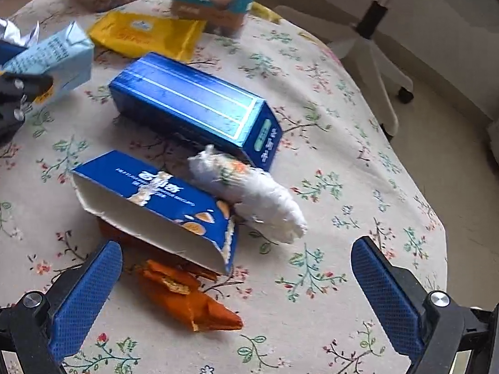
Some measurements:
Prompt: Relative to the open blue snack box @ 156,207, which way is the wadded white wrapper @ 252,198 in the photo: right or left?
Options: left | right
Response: right

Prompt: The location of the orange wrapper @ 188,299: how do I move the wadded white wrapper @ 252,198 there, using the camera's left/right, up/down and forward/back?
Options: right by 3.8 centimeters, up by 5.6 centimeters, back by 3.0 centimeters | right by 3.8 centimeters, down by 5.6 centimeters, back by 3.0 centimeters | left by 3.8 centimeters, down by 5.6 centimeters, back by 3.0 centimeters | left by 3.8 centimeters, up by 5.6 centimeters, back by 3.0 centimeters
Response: left by 3.8 centimeters, down by 5.6 centimeters, back by 3.0 centimeters

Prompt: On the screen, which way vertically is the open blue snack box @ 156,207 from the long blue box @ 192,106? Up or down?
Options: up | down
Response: down

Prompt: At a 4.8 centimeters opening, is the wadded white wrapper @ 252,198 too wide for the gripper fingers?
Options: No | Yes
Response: No

